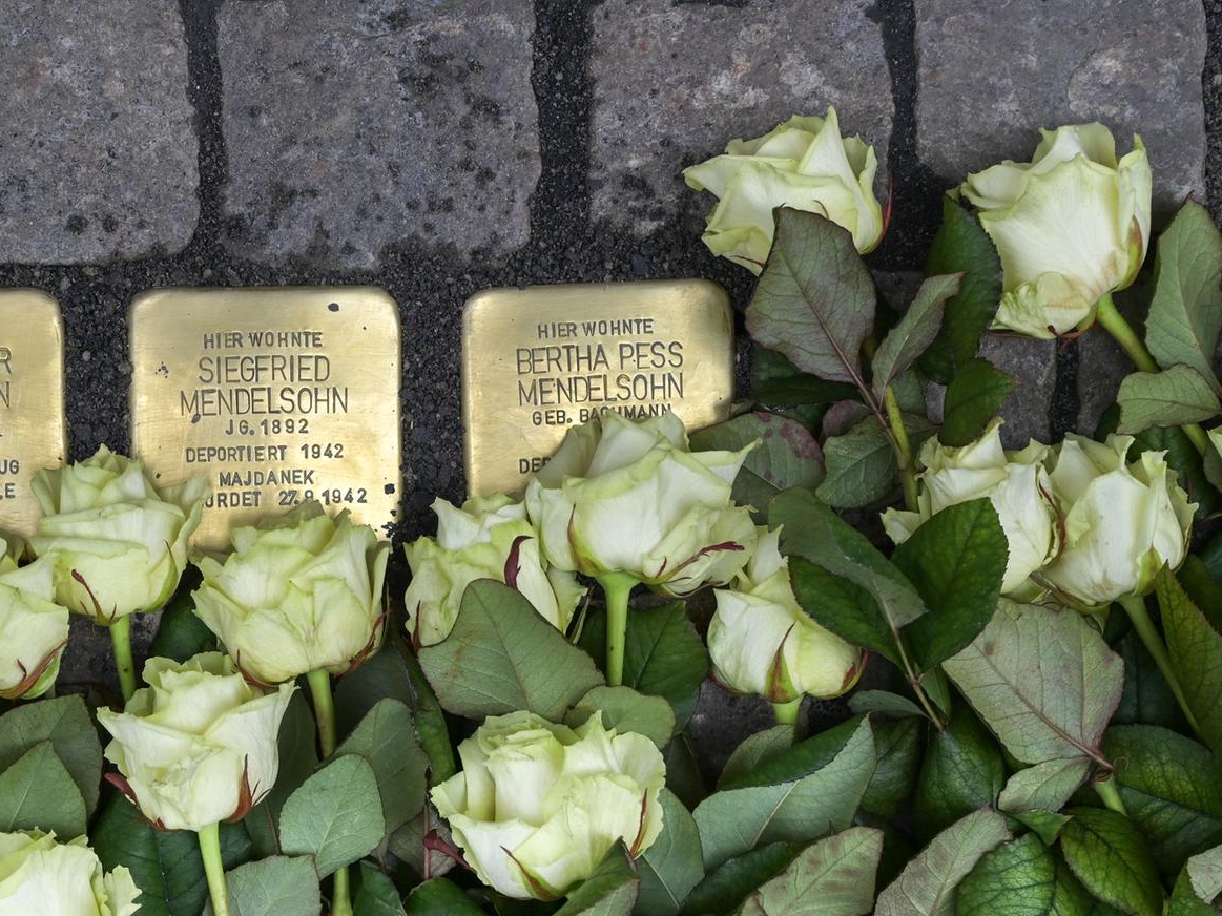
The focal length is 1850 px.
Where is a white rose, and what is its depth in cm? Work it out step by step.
Pixel: (641, 505)
Edge pixels: (536, 475), (751, 536)
Size in pixels = sqrt((751 - 536)^2 + (536 - 475)^2) = 223 px
Real size: about 7.5 cm
Depth = focal length * real size / size in pixels = 1850 * 7.5 / 223 = 62.2 cm
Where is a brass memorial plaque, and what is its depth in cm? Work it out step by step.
Pixel: (270, 398)
Edge pixels: (130, 360), (398, 438)
Size in pixels = sqrt((398 - 130)^2 + (438 - 360)^2) = 279 px
Real size: about 10.3 cm
Depth = focal length * real size / size in pixels = 1850 * 10.3 / 279 = 68.3 cm
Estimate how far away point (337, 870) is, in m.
0.635
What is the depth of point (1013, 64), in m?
0.680
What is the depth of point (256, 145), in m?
0.681
